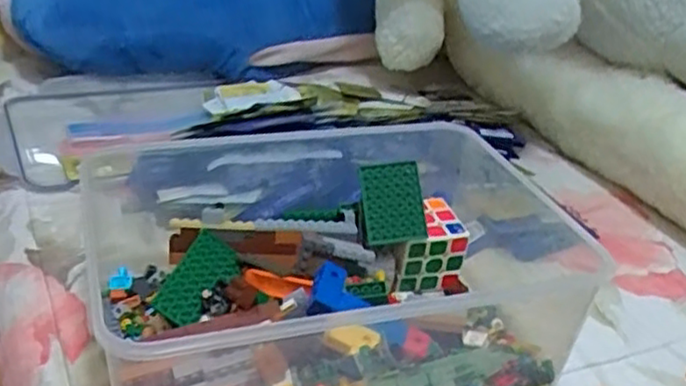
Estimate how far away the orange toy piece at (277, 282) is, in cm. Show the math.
Edges: (242, 275), (311, 289)
Physical span ≈ 5.1 cm
Apparent span = sqrt((311 - 242)^2 + (289 - 275)^2) = 70 px
Focal length ≈ 690 px
Depth = focal length * physical span / apparent span = 690 * 5.1 / 70 = 50.3 cm
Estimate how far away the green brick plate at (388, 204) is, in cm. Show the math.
Edges: (385, 163), (395, 244)
Physical span ≈ 6.5 cm
Apparent span = sqrt((395 - 385)^2 + (244 - 163)^2) = 82 px
Depth = focal length * physical span / apparent span = 690 * 6.5 / 82 = 54.7 cm
